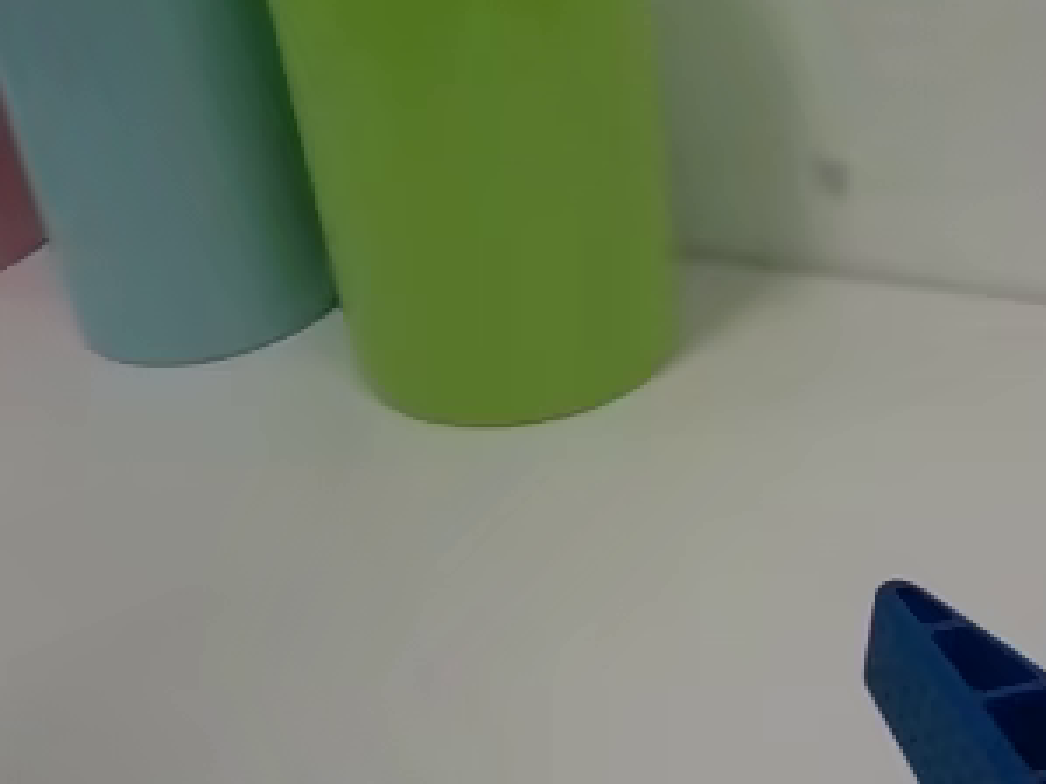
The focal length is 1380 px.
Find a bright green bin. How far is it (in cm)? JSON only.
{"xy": [474, 71], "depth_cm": 48.0}
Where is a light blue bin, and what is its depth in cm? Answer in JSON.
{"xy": [134, 54], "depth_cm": 57.7}
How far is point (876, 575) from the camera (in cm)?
42.7
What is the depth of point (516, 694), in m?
0.421
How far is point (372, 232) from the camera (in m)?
0.536
